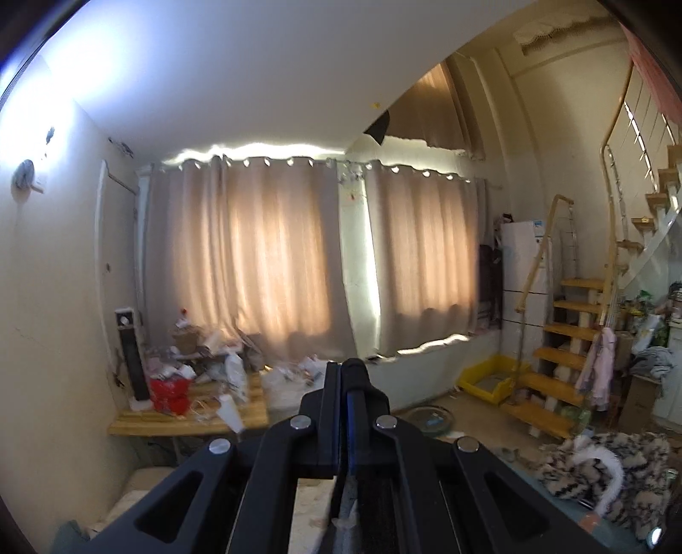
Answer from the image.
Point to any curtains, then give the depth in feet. (x=306, y=260), 5.8 feet
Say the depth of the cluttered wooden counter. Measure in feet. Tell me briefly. Somewhere near 3.1 feet.
